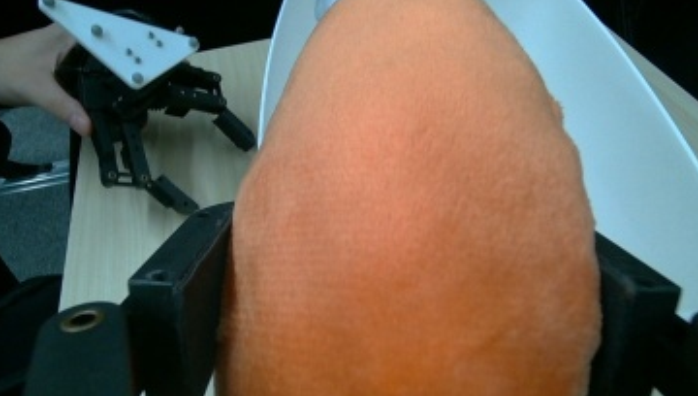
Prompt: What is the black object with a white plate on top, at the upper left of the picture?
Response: A robotic gripper

Prompt: Tell me which of the point at x=103, y=272 and the orange plush seen at x=412, y=206 sits nearer to the lens.
Response: That would be the orange plush seen at x=412, y=206.

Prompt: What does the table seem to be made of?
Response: Light-coloured wood

Prompt: the depth at the point at x=553, y=74? Roughly is fine.
Response: Roughly 30 cm from the viewpoint.

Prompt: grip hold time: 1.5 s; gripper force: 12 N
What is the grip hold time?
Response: The grip hold time is 1.5 seconds.

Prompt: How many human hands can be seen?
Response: One

